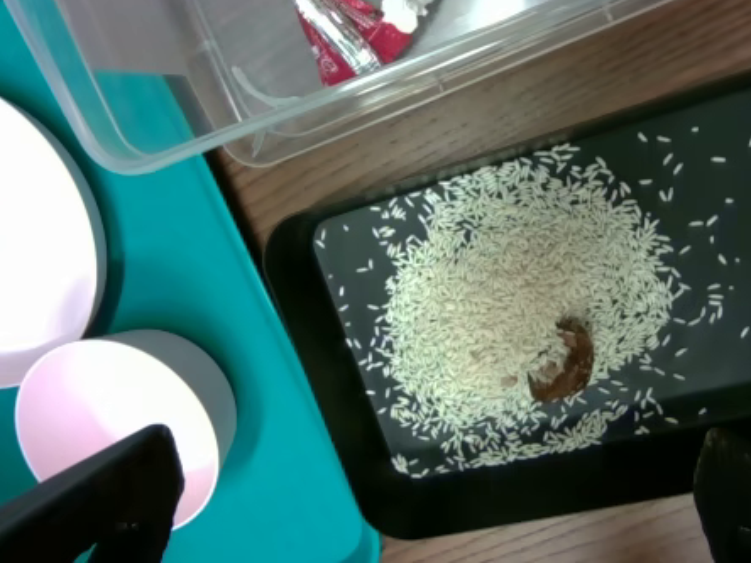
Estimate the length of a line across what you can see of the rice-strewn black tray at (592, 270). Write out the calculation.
Physical size ~ 18.9 cm
Edge pixels: (550, 134), (663, 493)
Apparent size = sqrt((663 - 550)**2 + (493 - 134)**2) = 376 px
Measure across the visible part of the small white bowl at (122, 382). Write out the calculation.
Physical size ~ 11.7 cm
Edge pixels: (26, 377), (227, 451)
Apparent size = sqrt((227 - 26)**2 + (451 - 377)**2) = 214 px
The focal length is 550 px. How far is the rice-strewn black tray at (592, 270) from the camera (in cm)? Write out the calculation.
Depth = focal length * physical size / apparent size = 550 * 18.9 / 376 = 27.6 cm
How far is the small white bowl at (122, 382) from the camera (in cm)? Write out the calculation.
Depth = focal length * physical size / apparent size = 550 * 11.7 / 214 = 30.1 cm
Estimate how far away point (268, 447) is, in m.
0.341
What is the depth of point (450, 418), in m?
0.317
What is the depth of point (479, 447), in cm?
32.0
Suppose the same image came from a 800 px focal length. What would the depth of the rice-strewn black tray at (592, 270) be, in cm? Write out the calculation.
Depth = focal length * physical size / apparent size = 800 * 18.9 / 376 = 40.2 cm
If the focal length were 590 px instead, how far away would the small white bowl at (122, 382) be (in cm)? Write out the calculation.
Depth = focal length * physical size / apparent size = 590 * 11.7 / 214 = 32.3 cm
